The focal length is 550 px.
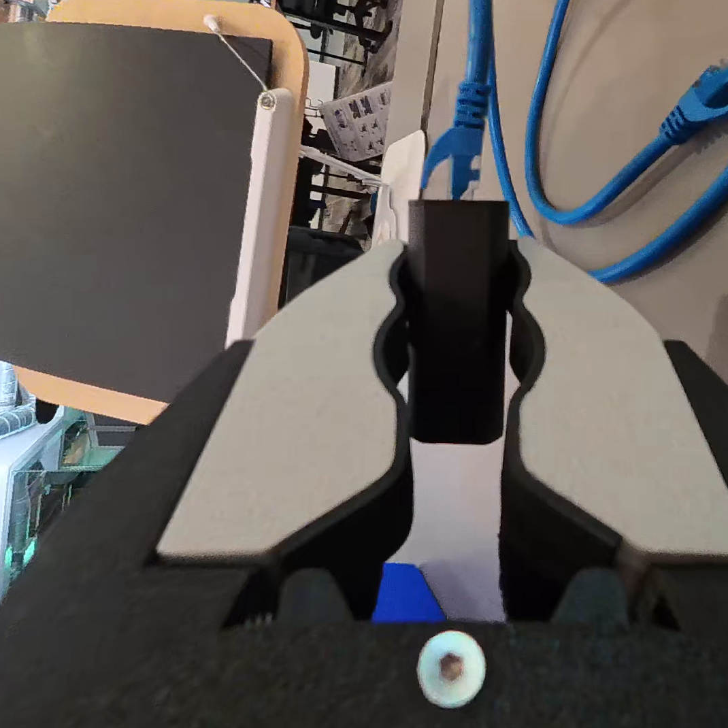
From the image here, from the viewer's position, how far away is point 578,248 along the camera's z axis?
217mm

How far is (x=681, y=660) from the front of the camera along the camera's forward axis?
0.05m

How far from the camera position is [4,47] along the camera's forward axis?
505 millimetres

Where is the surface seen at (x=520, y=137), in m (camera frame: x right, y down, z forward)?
(0.088, -0.125, 0.276)

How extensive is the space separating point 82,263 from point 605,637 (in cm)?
51.7

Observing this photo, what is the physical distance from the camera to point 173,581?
68 millimetres

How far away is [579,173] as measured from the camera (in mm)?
219

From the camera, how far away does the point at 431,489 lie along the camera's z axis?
0.38 metres

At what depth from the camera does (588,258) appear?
8.27 inches

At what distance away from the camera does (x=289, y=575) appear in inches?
2.66

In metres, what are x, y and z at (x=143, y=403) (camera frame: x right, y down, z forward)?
(-0.167, 0.025, 0.488)

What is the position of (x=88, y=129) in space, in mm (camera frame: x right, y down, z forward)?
(-216, -195, 471)

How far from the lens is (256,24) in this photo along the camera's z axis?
0.41 meters

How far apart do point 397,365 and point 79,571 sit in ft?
0.18
